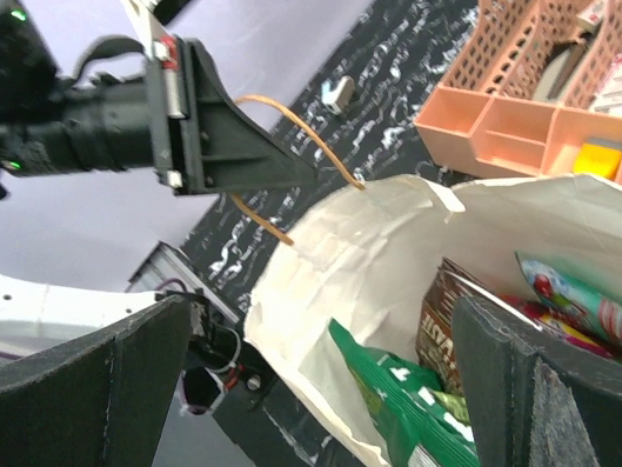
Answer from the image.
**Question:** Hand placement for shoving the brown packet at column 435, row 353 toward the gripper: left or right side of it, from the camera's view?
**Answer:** right

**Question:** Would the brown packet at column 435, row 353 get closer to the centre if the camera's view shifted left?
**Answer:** no

